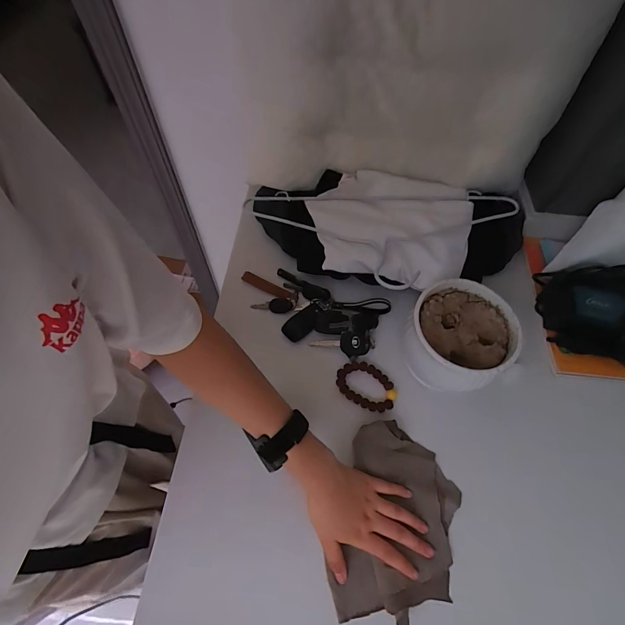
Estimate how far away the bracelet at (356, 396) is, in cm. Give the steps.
Edges: (337, 371), (393, 405)
Physical size ≈ 9.4 cm
Size in the image = √((393 − 337)² + (405 − 371)²) = 66 px
Focal length ≈ 350 px
Depth = focal length × physical size / size in the image = 350 × 9.4 / 66 = 49.8 cm
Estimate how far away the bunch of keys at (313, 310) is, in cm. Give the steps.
Edges: (245, 273), (387, 313)
Physical size ≈ 23.2 cm
Size in the image = √((387 − 245)² + (313 − 273)²) = 148 px
Depth = focal length × physical size / size in the image = 350 × 23.2 / 148 = 54.9 cm
